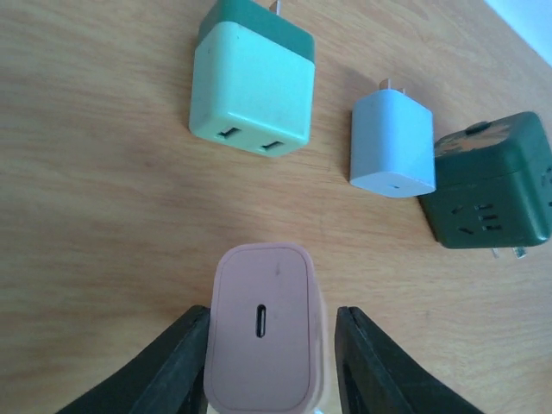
1. From the wrist camera's point of view, how high or low is the light green plug located at column 254, row 86 relative to the gripper's aim? [inches] A rough figure will do. Number only. Use signs: + is down.
-2
2. In the end effector's frame, what displacement reaches the spot located at column 392, row 147? [inches] A rough figure will do. Number only. Count left and down and forward as positive.
[-2, -1, 3]
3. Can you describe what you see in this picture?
Several plugs and adapters in pink, mint green, light blue and dark green are on a wooden surface, with the pink one between two black gripper fingers.
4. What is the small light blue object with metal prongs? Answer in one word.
Plug
5. Which direction along each gripper axis, and how far, to get the fingertips on the dark green cube adapter located at column 492, row 185? [inches] A rough figure will do. Number only. Count left and down and forward as positive.
[-4, 0, 3]
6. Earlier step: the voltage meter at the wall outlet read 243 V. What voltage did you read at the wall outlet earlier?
243 V
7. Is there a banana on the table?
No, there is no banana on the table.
